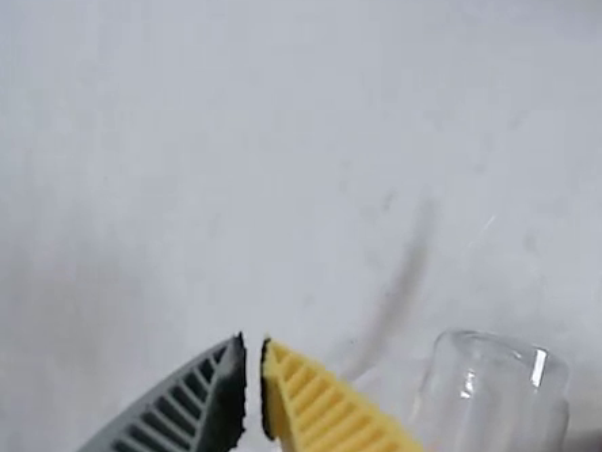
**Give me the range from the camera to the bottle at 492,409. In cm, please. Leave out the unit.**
21.0

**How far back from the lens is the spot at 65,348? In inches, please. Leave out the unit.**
7.9

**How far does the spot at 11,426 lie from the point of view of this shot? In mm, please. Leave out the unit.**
188

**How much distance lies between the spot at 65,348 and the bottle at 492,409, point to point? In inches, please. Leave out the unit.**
5.8

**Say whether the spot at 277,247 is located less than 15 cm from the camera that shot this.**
nope

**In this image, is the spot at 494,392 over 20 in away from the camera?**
nope

